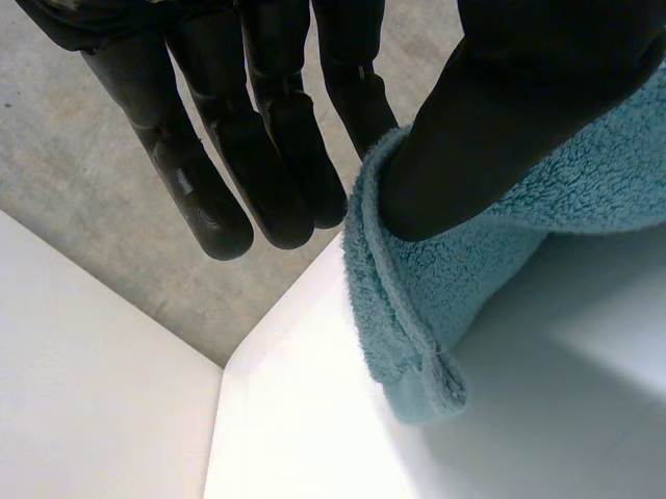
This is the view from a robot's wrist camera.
A string stretched from the surface at (236, 357) to the surface at (300, 398) would measure 11 inches.
The surface at (346, 429) sits 12 inches from the camera.
The surface at (321, 103) and the surface at (346, 429) sit about 19 inches from each other.
Judging by eye, the surface at (216, 284) is 26 inches from the camera.
From the viewpoint of this photo, the surface at (36, 177) is 23 inches away.
The range from the camera to the surface at (300, 398) is 16 inches.
The front-to-back separation from the surface at (35, 280) back to the surface at (321, 103) is 5 inches.
